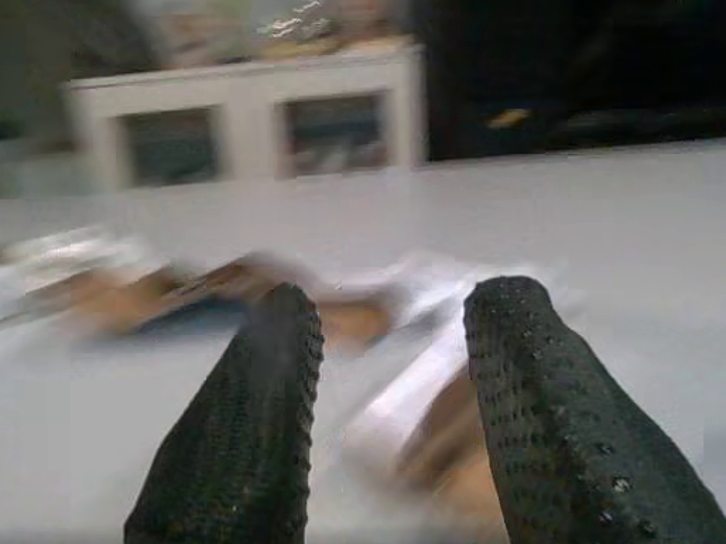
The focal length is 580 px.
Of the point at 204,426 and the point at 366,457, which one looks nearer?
the point at 204,426

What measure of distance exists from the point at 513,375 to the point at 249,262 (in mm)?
318

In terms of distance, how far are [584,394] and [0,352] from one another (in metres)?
0.38

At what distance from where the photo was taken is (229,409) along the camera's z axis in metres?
0.07

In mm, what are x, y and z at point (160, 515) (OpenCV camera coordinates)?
(-21, 25, 57)

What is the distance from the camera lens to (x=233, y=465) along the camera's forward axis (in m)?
0.06

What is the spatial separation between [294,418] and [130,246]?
0.50 m

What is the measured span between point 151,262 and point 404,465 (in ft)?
1.19

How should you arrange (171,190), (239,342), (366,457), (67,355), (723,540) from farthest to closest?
(171,190) > (67,355) > (366,457) > (239,342) > (723,540)

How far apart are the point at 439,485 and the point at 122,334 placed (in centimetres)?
23.9

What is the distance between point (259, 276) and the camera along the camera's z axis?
1.171 ft

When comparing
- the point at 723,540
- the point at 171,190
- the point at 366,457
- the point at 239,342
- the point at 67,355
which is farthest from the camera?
the point at 171,190

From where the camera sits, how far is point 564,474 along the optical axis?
6.1 centimetres

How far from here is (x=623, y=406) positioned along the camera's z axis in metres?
0.07

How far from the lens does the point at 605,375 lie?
0.07 meters

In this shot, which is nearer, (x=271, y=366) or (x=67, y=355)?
(x=271, y=366)

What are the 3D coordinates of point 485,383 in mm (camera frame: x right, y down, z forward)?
(19, 18, 92)

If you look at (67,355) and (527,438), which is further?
(67,355)

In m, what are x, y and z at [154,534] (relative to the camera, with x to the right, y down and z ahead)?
(-0.021, 0.026, 0.056)

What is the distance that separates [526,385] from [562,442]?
11 millimetres

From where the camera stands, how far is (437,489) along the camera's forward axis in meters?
0.20

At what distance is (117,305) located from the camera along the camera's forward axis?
0.35 metres

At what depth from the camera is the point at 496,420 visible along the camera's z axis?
85 mm
